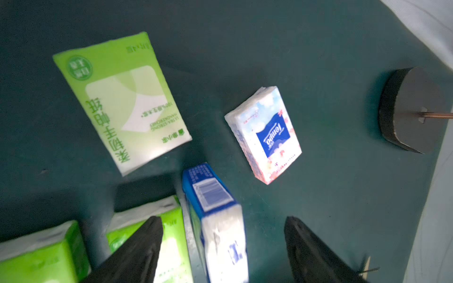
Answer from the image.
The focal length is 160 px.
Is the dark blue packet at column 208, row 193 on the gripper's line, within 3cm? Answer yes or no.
yes
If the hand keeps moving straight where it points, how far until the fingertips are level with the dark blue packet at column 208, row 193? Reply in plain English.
The remaining forward travel before the fingers are even with the dark blue packet at column 208, row 193 is 12mm.
